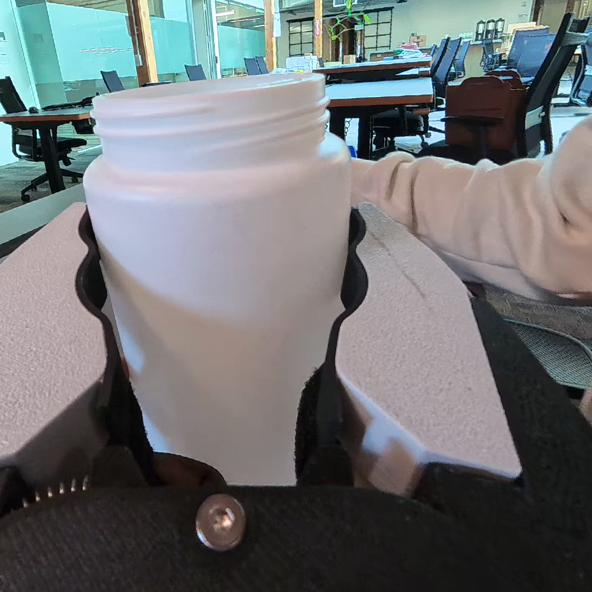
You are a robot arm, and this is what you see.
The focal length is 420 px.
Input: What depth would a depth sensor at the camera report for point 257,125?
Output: 3.2 in.
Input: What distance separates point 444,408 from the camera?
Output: 2.9 in.
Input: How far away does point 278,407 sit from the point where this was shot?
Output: 4.7 in.
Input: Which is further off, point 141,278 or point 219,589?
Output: Point 141,278.
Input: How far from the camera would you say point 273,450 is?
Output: 4.9 in.
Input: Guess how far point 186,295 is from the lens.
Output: 3.8 in.
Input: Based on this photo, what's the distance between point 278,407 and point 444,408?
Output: 2.1 in.
